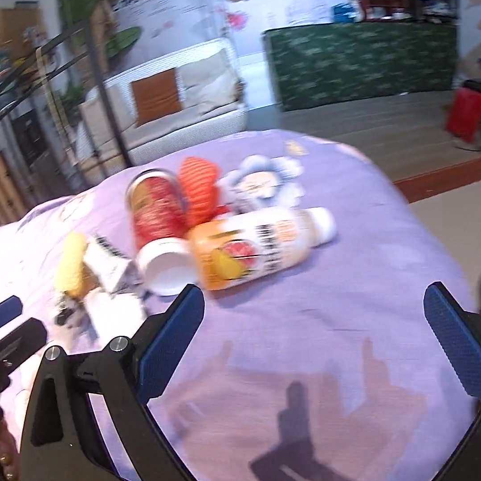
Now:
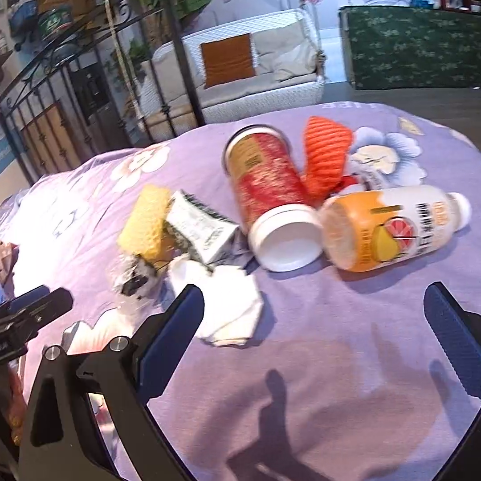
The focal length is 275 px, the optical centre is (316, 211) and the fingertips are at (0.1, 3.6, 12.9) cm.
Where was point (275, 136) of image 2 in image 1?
[164, 179]
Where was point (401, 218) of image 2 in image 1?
[239, 240]
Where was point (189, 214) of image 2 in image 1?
[99, 253]
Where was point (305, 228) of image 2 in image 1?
[176, 257]
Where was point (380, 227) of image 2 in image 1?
[217, 250]
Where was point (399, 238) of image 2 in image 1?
[239, 258]
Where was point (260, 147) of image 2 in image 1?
[148, 191]
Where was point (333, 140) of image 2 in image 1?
[200, 178]
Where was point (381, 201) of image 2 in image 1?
[223, 227]
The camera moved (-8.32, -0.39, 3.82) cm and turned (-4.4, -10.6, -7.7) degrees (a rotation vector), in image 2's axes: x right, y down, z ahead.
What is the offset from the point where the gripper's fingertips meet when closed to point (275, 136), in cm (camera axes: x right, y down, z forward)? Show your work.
Same point in image 1: (164, 179)
Lens distortion: too large to triangulate
Depth by eye ≈ 31.2 cm
Right of the camera ≈ -4.7 cm
Down from the camera ≈ -8.7 cm
From the fingertips = (right, down, depth) − fingertips = (-4.7, -8.7, 31.2) − (0.1, 3.6, 12.9) = (-4.8, -12.3, 18.3) cm
Between the fingers? no
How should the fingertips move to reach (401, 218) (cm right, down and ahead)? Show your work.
Same point in image 1: (239, 240)
Lens distortion: small
Corrected for the turn = (239, 240) rotated by (4.4, 10.6, 7.7) degrees = (290, 211)
Parallax in x = 290 − 401 = -111 px
Pixels from centre = 290 − 316 = -26 px
Depth = (focal length × move right − pixels from centre × move ahead) / parallax = (275 × (-8.32) − (-26) × 3.82) / (-111) = (-2288 − (-99.32)) / (-111) = -2188.68 / (-111) = 19.7 cm
Right of the camera ≈ 6.3 cm
Down from the camera ≈ 0.5 cm
From the fingertips = (right, down, depth) − fingertips = (6.3, 0.5, 19.7) − (0.1, 3.6, 12.9) = (6.2, -3.1, 6.8) cm
Between the fingers? no
